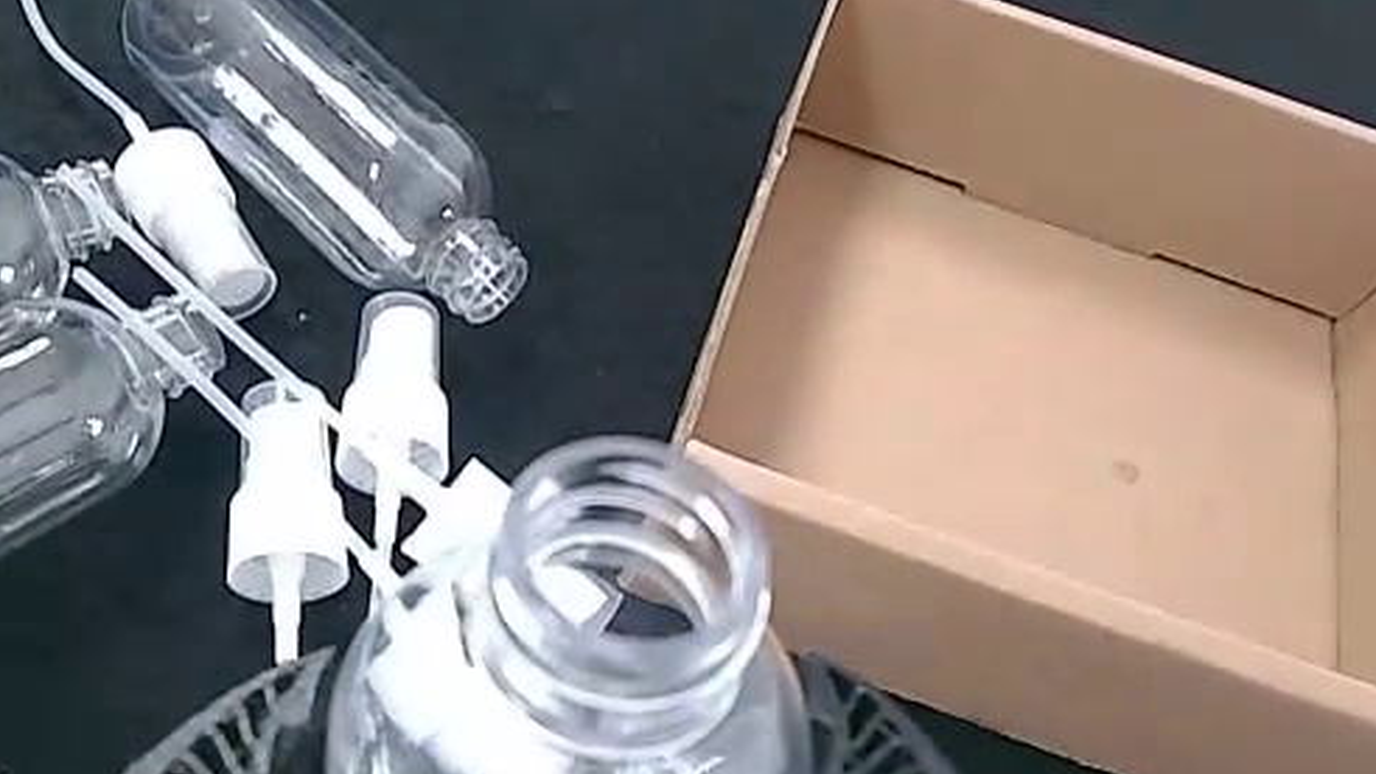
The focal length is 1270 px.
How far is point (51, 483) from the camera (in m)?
0.241
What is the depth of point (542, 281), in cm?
28.5
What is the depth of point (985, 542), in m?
0.266
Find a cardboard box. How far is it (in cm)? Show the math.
Pixel: (1063, 377)
Edges: (1014, 733), (1239, 84)
Size in the image = √((1239 − 1014)² + (733 − 84)²) = 687 px
Real size ≈ 14.6 cm
Distance = focal length × real size / size in the image = 1270 × 14.6 / 687 = 27.0 cm
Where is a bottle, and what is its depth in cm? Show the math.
Pixel: (376, 178)
Edges: (267, 197), (390, 66)
Size in the image = √((390 − 267)² + (197 − 66)²) = 180 px
Real size ≈ 3.9 cm
Distance = focal length × real size / size in the image = 1270 × 3.9 / 180 = 27.5 cm
